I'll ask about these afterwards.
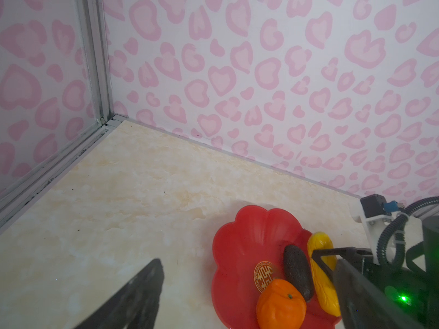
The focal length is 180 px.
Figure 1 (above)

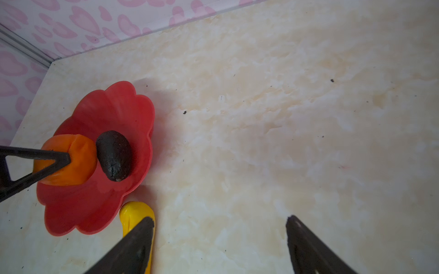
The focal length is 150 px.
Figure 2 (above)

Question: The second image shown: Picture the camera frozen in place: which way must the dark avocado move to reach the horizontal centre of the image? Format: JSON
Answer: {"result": "right"}

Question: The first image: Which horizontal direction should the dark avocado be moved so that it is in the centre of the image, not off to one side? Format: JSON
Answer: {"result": "left"}

